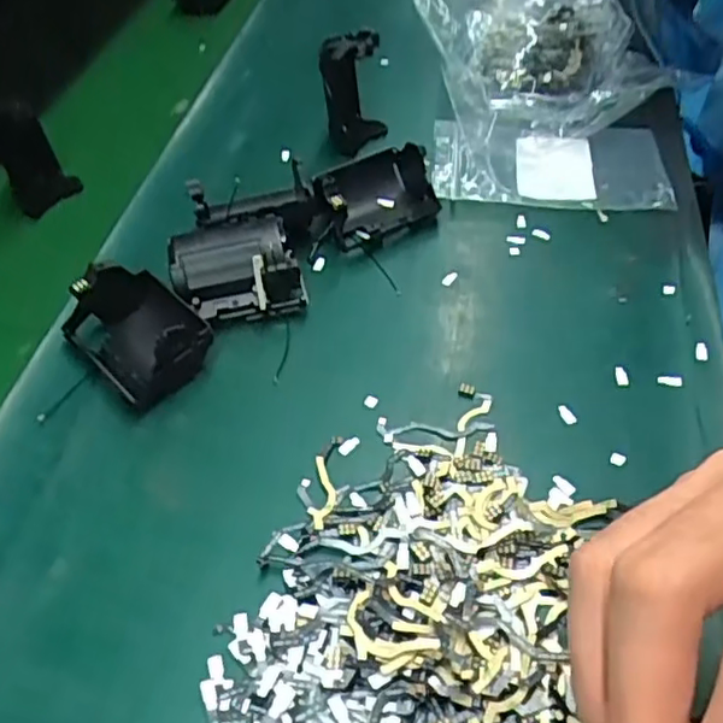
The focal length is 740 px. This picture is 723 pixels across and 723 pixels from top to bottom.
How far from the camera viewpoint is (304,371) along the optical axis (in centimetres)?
38.7

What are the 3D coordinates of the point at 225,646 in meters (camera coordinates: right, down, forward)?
(-0.054, 0.113, 0.292)

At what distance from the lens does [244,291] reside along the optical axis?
402 millimetres

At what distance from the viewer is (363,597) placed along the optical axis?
11.63 inches

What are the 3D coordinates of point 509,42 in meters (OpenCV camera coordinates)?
(0.121, -0.261, 0.602)

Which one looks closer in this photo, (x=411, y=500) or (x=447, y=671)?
(x=447, y=671)

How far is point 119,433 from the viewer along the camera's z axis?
36.6 centimetres

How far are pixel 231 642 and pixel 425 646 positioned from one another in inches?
3.03

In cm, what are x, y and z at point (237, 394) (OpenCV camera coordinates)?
(-6.3, 1.7, 37.8)

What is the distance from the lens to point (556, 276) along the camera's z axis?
42.7 centimetres

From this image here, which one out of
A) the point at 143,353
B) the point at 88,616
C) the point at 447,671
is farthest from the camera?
the point at 143,353

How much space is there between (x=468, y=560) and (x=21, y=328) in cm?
29.5

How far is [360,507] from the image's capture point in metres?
0.330

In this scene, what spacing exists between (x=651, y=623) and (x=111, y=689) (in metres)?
0.217

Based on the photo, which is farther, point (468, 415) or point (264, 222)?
point (264, 222)

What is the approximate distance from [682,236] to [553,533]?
222 millimetres

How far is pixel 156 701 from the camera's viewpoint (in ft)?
0.921

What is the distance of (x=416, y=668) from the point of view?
0.277m

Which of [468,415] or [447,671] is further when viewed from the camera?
[468,415]

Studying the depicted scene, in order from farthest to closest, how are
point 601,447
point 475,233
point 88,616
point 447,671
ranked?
point 475,233 → point 601,447 → point 88,616 → point 447,671

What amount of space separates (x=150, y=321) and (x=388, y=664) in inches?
8.52

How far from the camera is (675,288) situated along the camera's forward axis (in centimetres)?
41.4

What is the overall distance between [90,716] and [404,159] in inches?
13.59
